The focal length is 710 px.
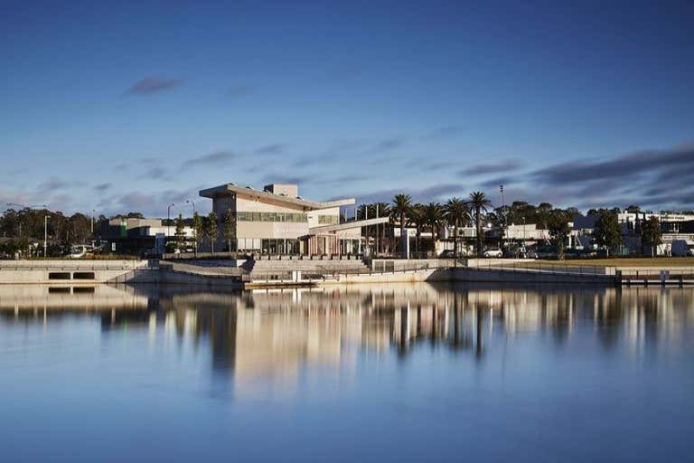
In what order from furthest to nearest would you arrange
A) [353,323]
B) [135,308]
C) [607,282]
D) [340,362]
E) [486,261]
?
[486,261]
[607,282]
[135,308]
[353,323]
[340,362]

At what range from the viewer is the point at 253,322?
34.0m

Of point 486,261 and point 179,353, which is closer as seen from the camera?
point 179,353

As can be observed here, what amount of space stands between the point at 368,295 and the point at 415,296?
3.51 meters

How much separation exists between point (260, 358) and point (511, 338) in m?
10.9

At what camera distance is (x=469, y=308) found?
41.8m

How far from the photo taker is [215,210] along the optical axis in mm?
75688

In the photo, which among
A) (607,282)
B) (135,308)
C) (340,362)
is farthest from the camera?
(607,282)

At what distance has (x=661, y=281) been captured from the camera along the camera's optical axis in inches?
2355

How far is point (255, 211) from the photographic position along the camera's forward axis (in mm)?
72188

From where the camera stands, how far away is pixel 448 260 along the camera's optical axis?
71688 millimetres

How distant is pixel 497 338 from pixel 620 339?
187 inches

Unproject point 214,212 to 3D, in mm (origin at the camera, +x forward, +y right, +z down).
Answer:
(75062, -13973, -1955)

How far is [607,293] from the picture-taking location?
2060 inches

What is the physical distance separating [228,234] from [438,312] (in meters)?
36.2

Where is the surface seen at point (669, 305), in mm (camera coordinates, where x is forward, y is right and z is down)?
(42219, 19124, 4372)

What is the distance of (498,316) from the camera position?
36938mm

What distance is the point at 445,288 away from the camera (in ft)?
197

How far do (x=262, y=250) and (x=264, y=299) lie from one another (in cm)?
2499

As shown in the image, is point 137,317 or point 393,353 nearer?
point 393,353

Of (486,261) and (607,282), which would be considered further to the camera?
(486,261)

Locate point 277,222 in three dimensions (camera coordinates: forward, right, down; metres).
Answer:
(73.19, -7.11, -0.98)

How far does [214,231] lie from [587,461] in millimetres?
60872
